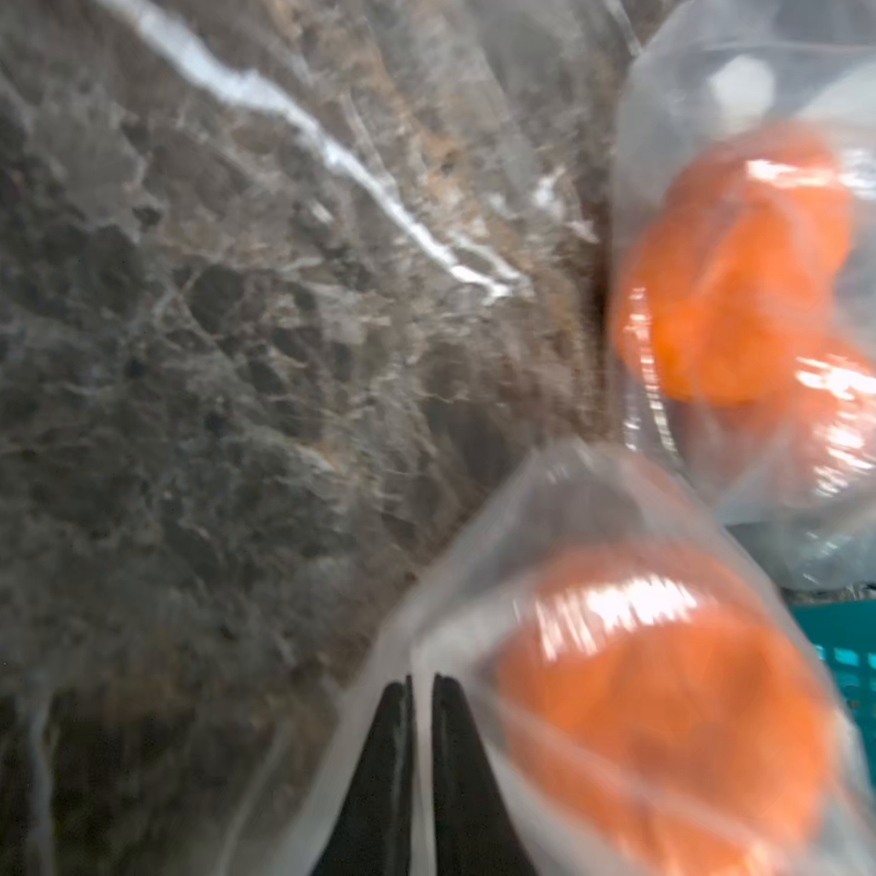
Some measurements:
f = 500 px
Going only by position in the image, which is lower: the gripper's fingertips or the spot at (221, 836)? The spot at (221, 836)
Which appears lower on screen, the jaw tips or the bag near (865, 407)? The jaw tips
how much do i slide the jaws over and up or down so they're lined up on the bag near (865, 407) 5.8 in to the right / 0.7 in up
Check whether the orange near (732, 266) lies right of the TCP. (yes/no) Yes
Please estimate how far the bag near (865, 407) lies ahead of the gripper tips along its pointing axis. 3.3 in
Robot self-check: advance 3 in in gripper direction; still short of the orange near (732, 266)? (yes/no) Yes
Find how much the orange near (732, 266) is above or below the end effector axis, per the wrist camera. 2.2 in up
